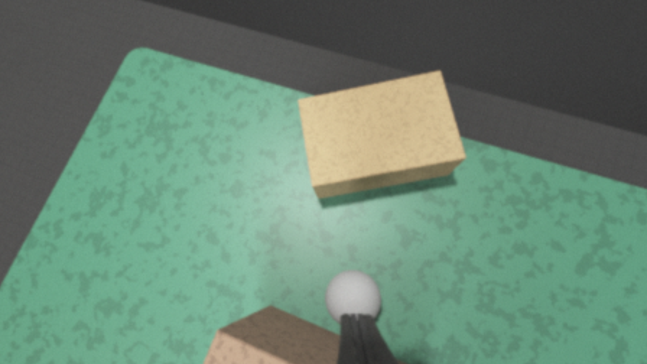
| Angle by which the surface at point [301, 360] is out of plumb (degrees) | 1° |
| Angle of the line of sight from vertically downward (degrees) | 17° |
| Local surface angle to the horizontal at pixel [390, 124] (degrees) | 0° |
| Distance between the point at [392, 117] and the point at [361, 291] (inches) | 5 inches |
